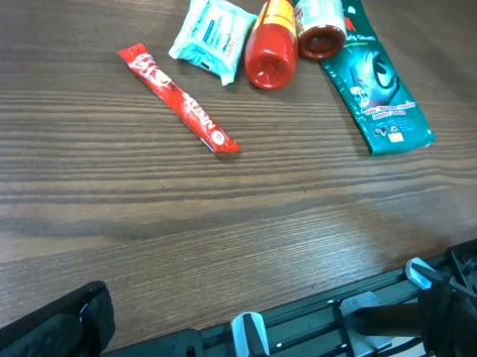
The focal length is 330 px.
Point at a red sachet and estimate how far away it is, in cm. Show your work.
Location: (183, 105)
Edge pixels: (129, 48), (228, 152)
Apparent size = √((228 − 129)² + (152 − 48)²) = 144 px
True size ≈ 14.6 cm
Depth = focal length × true size ÷ apparent size = 330 × 14.6 ÷ 144 = 33.5 cm
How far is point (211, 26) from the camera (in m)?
0.364
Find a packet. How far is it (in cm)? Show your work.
Location: (210, 39)
Edge pixels: (182, 24), (241, 50)
Apparent size = √((241 − 182)² + (50 − 24)²) = 64 px
True size ≈ 6.8 cm
Depth = focal length × true size ÷ apparent size = 330 × 6.8 ÷ 64 = 35.1 cm
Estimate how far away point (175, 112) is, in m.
0.338
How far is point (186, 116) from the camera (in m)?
0.330
